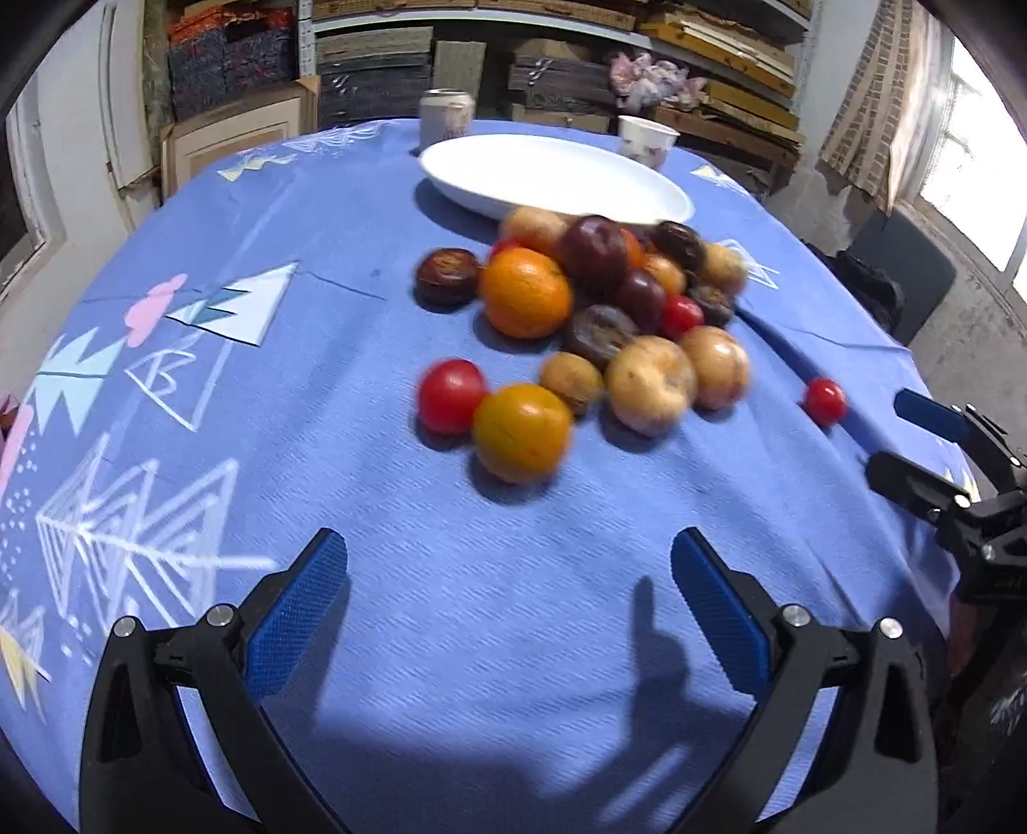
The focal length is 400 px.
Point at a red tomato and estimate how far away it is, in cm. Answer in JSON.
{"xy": [451, 394], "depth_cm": 15.0}
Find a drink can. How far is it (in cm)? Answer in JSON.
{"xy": [445, 119], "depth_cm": 35.4}
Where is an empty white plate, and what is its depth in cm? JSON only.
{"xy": [552, 173], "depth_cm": 36.7}
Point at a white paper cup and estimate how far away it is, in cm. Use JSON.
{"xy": [645, 140], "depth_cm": 35.7}
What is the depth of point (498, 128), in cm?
48.9
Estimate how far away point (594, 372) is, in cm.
16.9
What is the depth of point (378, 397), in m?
0.175
